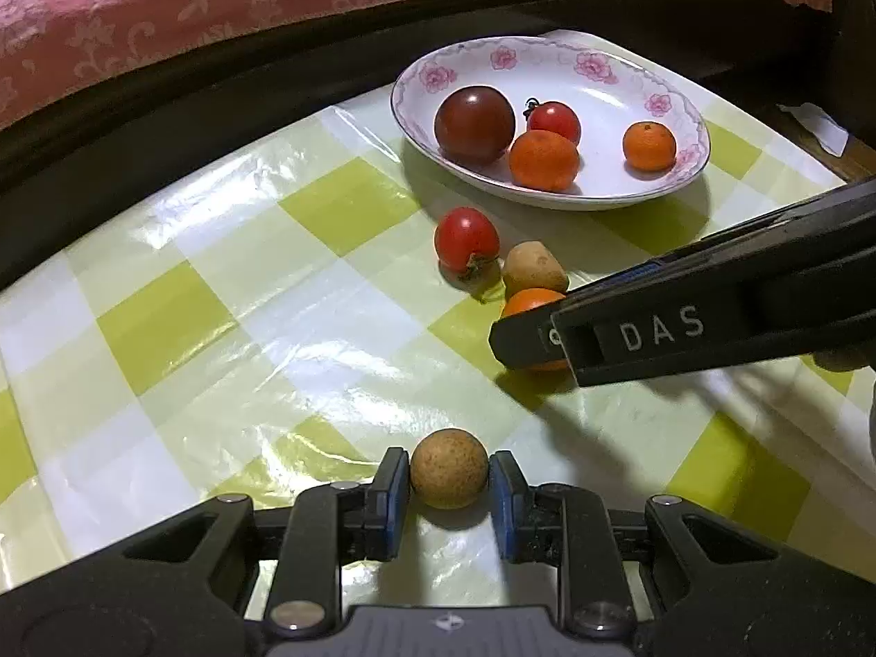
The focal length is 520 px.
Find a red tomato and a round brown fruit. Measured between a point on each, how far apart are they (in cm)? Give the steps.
Red tomato: at (465, 240), depth ≈ 21.8 cm
Round brown fruit: at (449, 465), depth ≈ 14.9 cm
Gap across the image ≈ 8.0 cm
Depth gap = 21.8 − 14.9 = 6.9 cm
Distance = √(gap across the image² + depth gap²) = √(8.0² + 6.9²) = 10.6 cm
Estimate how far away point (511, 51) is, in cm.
31.8
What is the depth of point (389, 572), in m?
0.153
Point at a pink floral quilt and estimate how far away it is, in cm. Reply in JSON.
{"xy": [71, 2], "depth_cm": 16.9}
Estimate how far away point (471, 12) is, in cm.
32.9
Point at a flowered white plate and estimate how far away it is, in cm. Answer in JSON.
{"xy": [607, 89], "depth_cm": 31.2}
